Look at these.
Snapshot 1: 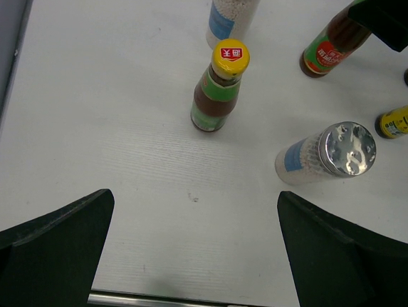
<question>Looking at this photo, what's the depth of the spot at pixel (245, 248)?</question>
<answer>39.6 centimetres.</answer>
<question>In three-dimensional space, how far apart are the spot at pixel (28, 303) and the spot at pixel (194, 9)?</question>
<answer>46.1 centimetres.</answer>
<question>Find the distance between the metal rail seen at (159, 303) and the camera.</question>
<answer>37.5 centimetres.</answer>
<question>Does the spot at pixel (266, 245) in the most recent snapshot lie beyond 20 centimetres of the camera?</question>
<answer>Yes.</answer>
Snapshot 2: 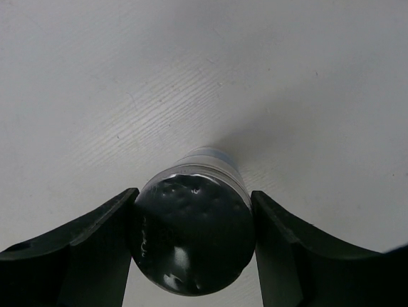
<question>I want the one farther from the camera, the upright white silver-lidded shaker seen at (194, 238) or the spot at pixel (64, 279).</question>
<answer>The upright white silver-lidded shaker seen at (194, 238).</answer>
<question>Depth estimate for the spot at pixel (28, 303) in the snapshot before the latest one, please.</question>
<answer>7.7 centimetres.</answer>
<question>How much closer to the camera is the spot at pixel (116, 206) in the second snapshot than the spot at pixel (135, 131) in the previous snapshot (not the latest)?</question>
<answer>29.4 centimetres.</answer>
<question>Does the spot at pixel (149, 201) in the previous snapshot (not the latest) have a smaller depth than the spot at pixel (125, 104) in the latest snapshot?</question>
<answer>No.</answer>
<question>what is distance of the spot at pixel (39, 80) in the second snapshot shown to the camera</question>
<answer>26.2 centimetres.</answer>
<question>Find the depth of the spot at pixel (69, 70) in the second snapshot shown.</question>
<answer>26.0 centimetres.</answer>
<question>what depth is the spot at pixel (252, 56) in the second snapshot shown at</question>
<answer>25.2 centimetres.</answer>
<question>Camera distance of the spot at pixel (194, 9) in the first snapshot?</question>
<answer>44.8 centimetres.</answer>
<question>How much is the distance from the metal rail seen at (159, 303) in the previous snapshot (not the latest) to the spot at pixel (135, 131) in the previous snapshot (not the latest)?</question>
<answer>24.4 centimetres.</answer>
